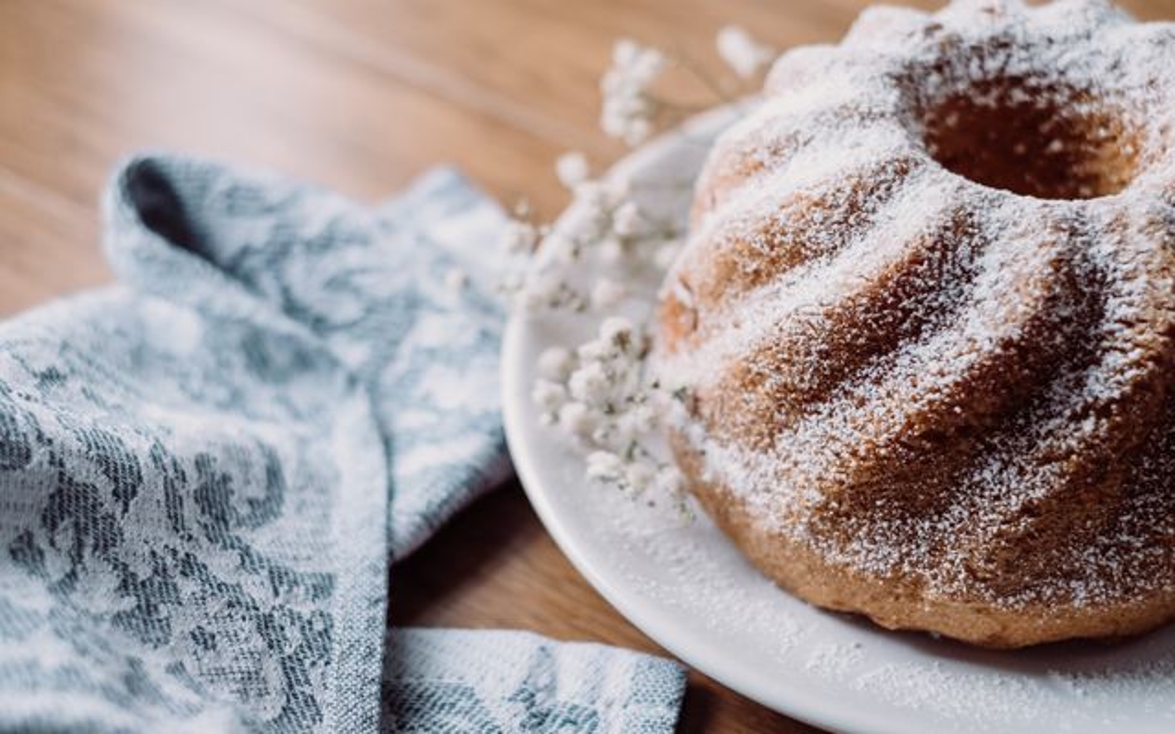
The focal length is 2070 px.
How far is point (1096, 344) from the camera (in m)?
0.437
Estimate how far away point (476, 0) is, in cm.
68.0
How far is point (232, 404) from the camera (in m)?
0.513
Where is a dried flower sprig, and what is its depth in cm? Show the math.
Location: (615, 254)
Endpoints: (586, 474), (645, 48)
Size in the image = √((645 − 586)² + (474 − 48)²) = 430 px
Real size ≈ 10.9 cm
Distance from the camera = focal length × real size ÷ size in the image = 2070 × 10.9 ÷ 430 = 52.5 cm
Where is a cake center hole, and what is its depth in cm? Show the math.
Location: (1032, 140)
Endpoints: (924, 120), (1135, 158)
Size in the image = √((1135 − 924)² + (158 − 120)²) = 214 px
Real size ≈ 5.1 cm
Distance from the camera = focal length × real size ÷ size in the image = 2070 × 5.1 ÷ 214 = 49.3 cm
